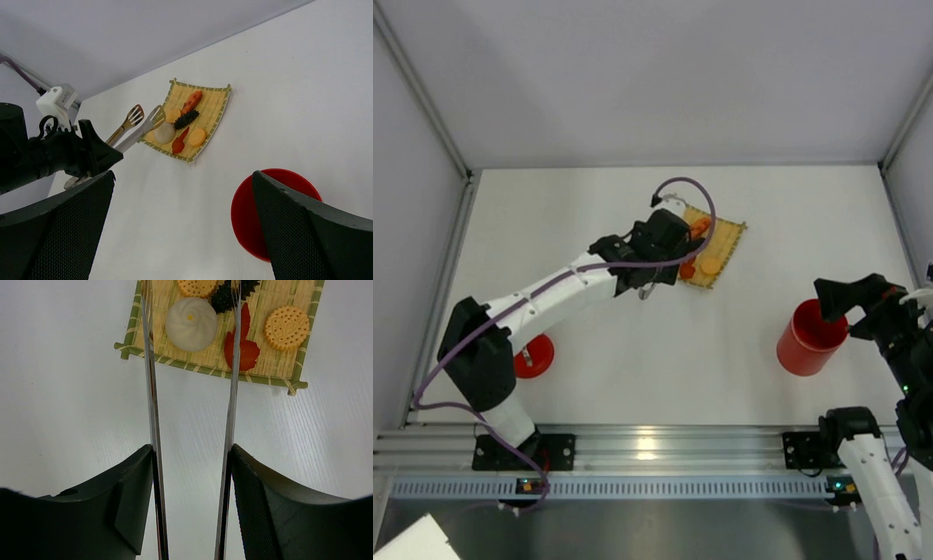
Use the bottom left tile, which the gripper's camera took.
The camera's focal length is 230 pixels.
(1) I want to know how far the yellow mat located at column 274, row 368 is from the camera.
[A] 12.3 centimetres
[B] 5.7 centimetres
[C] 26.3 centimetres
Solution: C
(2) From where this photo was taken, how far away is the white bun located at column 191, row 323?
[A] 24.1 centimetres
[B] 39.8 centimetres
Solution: A
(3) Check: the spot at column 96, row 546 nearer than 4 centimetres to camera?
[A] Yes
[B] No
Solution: B
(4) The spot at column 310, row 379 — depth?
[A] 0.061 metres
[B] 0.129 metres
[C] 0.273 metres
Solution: C
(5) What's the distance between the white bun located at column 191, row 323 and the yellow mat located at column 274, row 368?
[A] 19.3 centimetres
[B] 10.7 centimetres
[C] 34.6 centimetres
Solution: B
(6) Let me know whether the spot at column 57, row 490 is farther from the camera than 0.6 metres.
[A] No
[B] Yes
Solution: A
